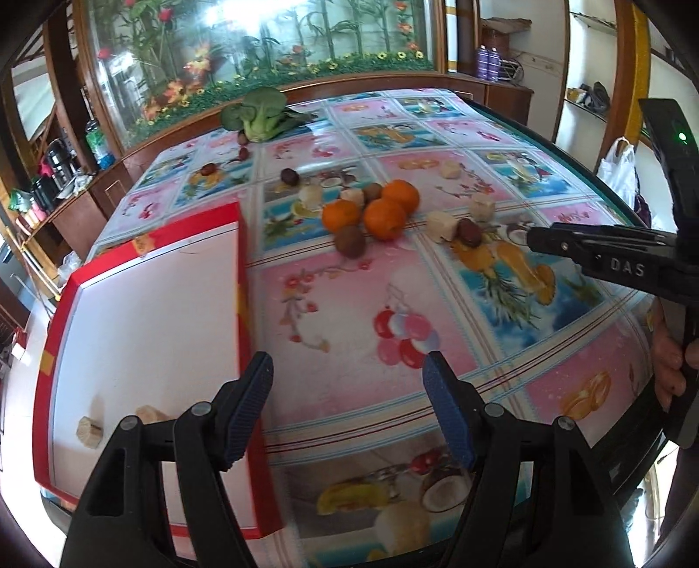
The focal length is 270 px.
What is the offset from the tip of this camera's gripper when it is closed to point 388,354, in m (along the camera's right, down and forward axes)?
(0.025, 0.005, 0.026)

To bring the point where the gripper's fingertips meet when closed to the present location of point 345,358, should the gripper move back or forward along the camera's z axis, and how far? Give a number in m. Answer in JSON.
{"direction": "forward", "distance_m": 0.027}

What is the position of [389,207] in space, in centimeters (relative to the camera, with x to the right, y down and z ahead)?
(3.3, -6.2, 20.0)

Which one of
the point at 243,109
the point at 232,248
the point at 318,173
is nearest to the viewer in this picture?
the point at 232,248

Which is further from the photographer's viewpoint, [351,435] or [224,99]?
[224,99]

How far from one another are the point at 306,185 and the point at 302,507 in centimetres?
29.6

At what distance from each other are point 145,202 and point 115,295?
22.8 centimetres

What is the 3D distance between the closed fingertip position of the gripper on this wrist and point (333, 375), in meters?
0.028

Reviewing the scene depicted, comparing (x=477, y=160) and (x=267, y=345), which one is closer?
(x=267, y=345)

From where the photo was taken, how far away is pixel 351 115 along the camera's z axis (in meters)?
0.456

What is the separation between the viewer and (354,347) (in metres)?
0.162

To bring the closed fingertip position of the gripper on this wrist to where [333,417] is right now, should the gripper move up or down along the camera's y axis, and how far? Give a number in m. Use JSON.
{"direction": "down", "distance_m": 0.036}

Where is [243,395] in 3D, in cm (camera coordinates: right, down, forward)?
(-3.5, 3.6, 8.1)

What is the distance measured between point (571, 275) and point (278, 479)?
26.4 cm

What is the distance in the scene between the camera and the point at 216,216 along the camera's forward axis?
23.4 centimetres

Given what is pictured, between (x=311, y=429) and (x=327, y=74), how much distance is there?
4.657ft

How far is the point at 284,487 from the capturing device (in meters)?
0.111

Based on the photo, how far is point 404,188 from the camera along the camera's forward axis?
0.215 m

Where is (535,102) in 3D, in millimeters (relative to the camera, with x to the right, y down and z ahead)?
(1144, -1127, 1019)

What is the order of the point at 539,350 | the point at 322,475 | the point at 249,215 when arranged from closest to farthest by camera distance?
the point at 322,475 < the point at 539,350 < the point at 249,215

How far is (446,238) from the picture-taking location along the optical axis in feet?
0.676

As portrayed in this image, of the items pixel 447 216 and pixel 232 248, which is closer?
pixel 447 216

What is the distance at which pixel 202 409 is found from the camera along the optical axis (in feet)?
0.232

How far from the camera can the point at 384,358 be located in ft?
0.509

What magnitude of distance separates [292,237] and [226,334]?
10.5 centimetres

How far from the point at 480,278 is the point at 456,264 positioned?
0.073 ft

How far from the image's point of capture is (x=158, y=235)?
224 mm
